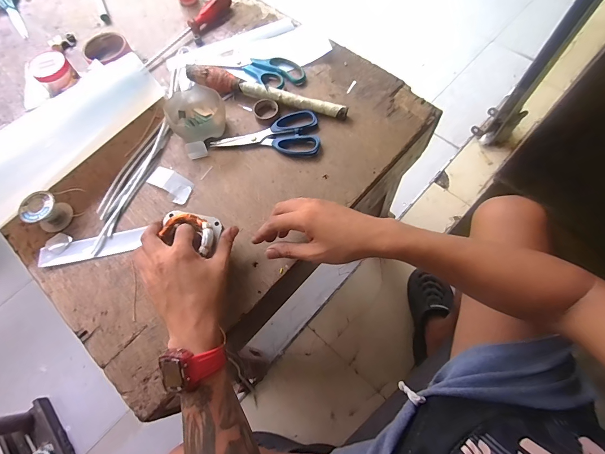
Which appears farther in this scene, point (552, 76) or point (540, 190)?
point (552, 76)

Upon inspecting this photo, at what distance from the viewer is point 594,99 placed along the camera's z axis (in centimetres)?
44.5

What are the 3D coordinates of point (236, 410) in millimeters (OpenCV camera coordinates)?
(-71, 199, 351)

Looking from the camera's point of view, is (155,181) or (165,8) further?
(165,8)

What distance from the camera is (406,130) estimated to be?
536 millimetres

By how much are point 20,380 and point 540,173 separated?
151.8 cm

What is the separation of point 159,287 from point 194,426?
150mm

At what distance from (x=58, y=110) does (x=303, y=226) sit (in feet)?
1.564

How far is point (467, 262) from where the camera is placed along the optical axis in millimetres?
362

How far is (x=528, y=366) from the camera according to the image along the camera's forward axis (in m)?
0.447

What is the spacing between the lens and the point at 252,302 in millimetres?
440

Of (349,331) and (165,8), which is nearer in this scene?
(165,8)

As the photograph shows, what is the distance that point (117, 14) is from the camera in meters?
0.702

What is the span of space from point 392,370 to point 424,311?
181mm

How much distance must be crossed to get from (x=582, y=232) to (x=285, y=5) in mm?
1702

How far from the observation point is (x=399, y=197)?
1261mm

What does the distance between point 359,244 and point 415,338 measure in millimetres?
584

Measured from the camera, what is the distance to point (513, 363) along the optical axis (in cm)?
45.6

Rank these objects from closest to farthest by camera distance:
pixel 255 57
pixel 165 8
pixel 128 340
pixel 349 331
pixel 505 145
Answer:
1. pixel 128 340
2. pixel 255 57
3. pixel 165 8
4. pixel 349 331
5. pixel 505 145

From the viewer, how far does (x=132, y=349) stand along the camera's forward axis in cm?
42.8

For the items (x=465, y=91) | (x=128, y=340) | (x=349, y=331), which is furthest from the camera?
(x=465, y=91)

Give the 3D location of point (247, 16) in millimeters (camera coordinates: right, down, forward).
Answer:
(-115, -439, 676)

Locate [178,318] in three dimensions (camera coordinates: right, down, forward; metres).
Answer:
(-0.138, 0.101, 0.359)
